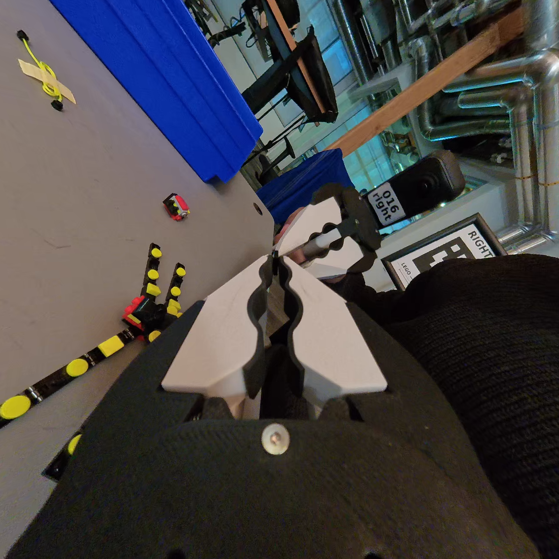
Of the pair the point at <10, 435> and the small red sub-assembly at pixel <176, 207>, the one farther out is the small red sub-assembly at pixel <176, 207>.
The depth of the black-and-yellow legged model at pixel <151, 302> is 151 mm.
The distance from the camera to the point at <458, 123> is 2751 mm.
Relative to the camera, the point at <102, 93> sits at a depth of 253 mm.
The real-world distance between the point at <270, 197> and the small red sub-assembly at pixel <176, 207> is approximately 1729 mm.
